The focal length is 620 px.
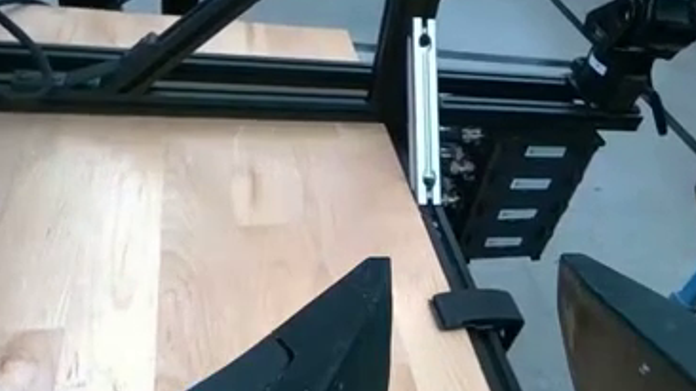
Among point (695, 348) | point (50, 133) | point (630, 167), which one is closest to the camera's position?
point (695, 348)

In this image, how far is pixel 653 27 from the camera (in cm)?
53.2

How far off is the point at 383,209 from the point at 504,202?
0.723 feet

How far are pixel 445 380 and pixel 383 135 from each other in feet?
0.802

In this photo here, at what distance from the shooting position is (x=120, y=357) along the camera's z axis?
34.6 centimetres

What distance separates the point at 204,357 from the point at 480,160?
1.160ft

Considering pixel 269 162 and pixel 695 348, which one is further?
pixel 269 162

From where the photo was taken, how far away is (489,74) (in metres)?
0.619

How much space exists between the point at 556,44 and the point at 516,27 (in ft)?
0.675

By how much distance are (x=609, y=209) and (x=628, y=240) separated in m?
0.128

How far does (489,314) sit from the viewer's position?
39.5cm

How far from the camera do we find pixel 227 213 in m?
0.442

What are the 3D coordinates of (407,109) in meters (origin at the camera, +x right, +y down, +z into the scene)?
(0.053, -0.075, 0.530)

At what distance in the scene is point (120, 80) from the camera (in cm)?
49.6

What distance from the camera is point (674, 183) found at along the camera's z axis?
1981 millimetres

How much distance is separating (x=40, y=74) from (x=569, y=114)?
463 mm

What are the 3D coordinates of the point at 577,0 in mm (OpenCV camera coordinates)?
(1213, -1032, 3109)

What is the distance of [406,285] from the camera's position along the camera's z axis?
41.4 cm

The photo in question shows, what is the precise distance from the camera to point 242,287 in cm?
39.4

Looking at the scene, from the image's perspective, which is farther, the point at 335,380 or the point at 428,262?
the point at 428,262

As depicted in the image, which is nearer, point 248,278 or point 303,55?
point 248,278

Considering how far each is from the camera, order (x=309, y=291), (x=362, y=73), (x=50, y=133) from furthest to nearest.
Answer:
(x=362, y=73)
(x=50, y=133)
(x=309, y=291)

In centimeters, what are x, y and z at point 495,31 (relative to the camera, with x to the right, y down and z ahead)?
(67.0, -74.6, 271.4)
